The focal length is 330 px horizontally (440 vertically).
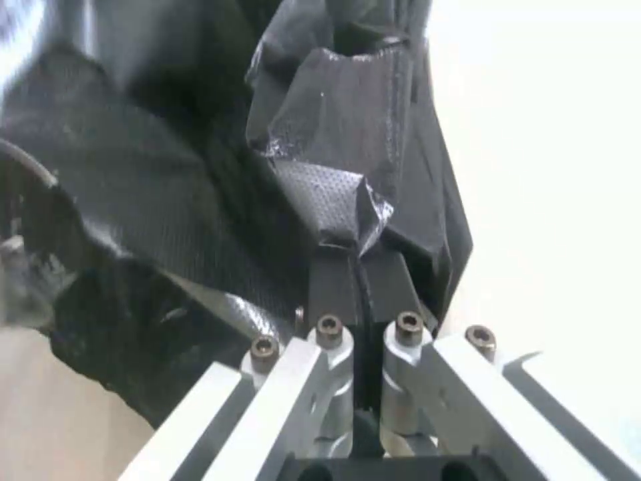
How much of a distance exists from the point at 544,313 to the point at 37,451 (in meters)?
0.55

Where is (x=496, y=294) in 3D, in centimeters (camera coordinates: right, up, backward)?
(14.7, -3.4, -27.1)

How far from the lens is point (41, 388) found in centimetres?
37.2

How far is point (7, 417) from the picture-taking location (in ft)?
1.24

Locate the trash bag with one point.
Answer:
(321, 194)

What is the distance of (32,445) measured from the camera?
37.9 cm

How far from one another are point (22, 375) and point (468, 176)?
50.7 centimetres

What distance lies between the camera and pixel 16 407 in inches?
14.82

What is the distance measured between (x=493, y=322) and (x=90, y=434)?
0.44m

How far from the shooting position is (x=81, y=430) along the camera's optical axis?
14.66 inches

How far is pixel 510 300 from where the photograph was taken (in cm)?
27.0

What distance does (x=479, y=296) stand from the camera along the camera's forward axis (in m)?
0.27

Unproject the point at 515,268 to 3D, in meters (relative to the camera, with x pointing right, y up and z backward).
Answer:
(0.163, -0.018, -0.270)

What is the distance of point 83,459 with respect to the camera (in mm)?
375
